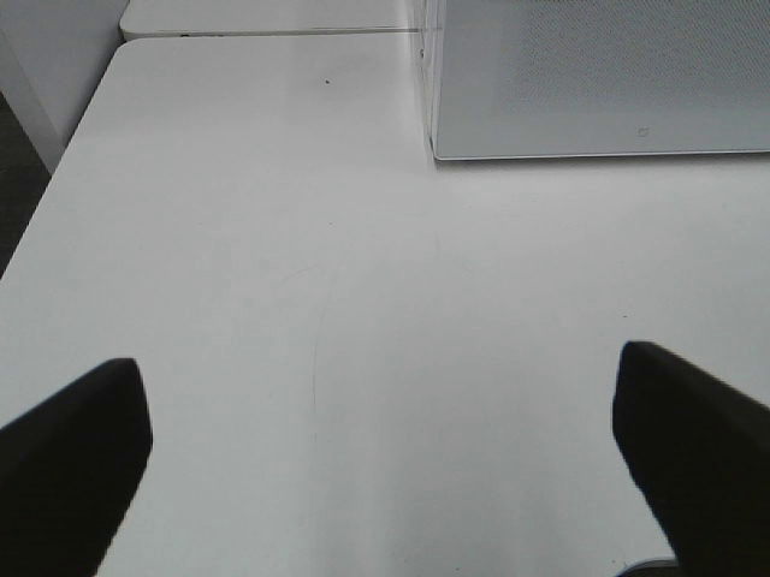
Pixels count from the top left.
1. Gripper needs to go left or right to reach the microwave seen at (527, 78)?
Right
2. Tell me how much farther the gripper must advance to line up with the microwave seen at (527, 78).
~381 mm
